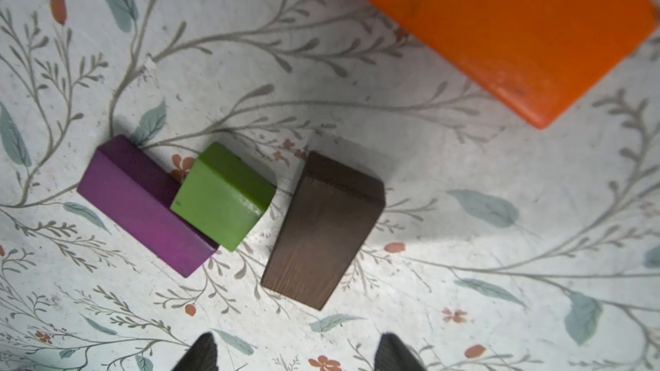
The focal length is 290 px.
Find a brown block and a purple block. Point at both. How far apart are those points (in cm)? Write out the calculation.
Brown block: at (323, 232), depth ≈ 10.4 cm
Purple block: at (144, 205), depth ≈ 11.6 cm
Difference across the image ≈ 7.2 cm
Depth difference = 11.6 − 10.4 = 1.2 cm
Straight-line distance = √(difference across the image² + depth difference²) = √(7.2² + 1.2²) = 7.3 cm
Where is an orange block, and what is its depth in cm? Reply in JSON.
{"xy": [501, 20], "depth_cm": 6.4}
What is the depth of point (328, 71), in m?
0.090
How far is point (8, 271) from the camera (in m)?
0.195
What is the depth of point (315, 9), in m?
0.083
